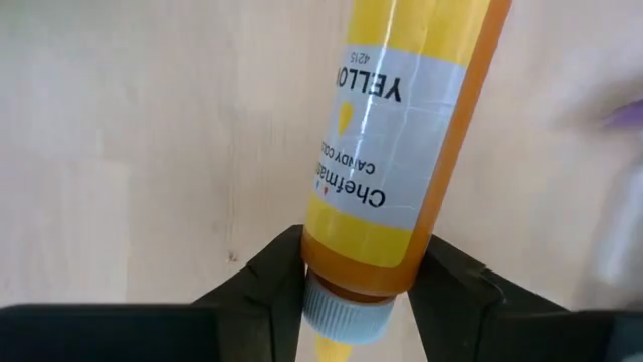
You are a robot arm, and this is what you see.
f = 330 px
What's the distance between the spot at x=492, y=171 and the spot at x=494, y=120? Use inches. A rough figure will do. The Euclidean distance from the spot at x=492, y=171 to the spot at x=494, y=120 measures 1 inch.
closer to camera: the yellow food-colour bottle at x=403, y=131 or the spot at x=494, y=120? Checking the yellow food-colour bottle at x=403, y=131 against the spot at x=494, y=120, the one with less depth is the yellow food-colour bottle at x=403, y=131.
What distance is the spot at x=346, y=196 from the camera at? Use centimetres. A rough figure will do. Along the camera's viewing axis, the spot at x=346, y=196 is 7 centimetres out.
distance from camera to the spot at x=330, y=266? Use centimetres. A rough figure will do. In camera coordinates, the spot at x=330, y=266 has a depth of 8 centimetres.
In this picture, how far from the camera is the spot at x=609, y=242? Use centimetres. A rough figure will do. Measured from the camera, the spot at x=609, y=242 is 17 centimetres away.
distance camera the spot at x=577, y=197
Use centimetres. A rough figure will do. The spot at x=577, y=197 appears at a camera distance of 17 centimetres.
